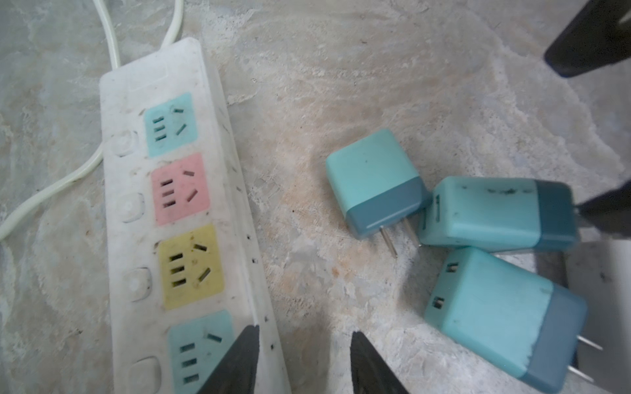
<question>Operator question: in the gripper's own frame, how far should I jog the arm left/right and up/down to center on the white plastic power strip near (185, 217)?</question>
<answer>2.5 inches to the left, then 1.2 inches up.</answer>
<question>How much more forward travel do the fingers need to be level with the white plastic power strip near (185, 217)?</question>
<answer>About 1.5 inches.</answer>
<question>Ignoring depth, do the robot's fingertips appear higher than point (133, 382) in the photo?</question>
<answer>Yep.</answer>
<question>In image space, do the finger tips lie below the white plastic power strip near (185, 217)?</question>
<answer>Yep.</answer>
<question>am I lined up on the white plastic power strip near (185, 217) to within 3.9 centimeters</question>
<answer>Nope.</answer>
